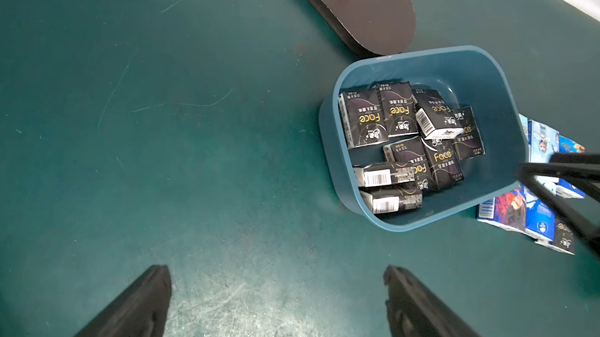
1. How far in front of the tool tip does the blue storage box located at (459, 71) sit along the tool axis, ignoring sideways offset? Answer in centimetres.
Approx. 26.7 cm
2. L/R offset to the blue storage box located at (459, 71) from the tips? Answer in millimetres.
Right: 233 mm
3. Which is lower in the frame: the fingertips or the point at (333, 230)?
The fingertips
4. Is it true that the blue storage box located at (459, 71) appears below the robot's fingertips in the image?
No
